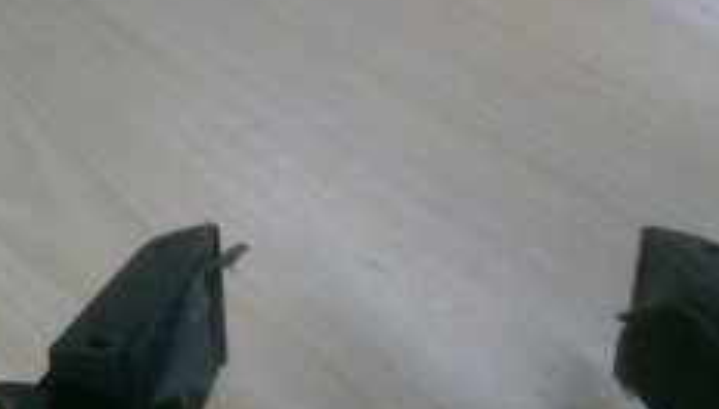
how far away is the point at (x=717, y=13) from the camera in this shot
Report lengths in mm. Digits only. 161
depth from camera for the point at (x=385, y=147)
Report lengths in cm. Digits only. 15.1
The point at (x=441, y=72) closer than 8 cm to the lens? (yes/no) No
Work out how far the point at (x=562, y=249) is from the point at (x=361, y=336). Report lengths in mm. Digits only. 44
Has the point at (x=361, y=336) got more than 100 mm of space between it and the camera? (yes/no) Yes
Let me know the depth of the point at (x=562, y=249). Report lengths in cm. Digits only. 13.5
